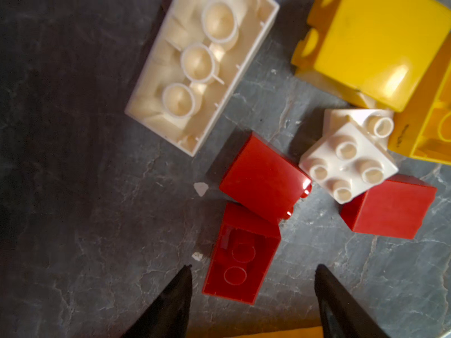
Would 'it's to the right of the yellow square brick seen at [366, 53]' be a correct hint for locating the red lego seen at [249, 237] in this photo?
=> no
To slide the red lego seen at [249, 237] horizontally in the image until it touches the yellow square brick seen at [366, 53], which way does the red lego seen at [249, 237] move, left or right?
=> right
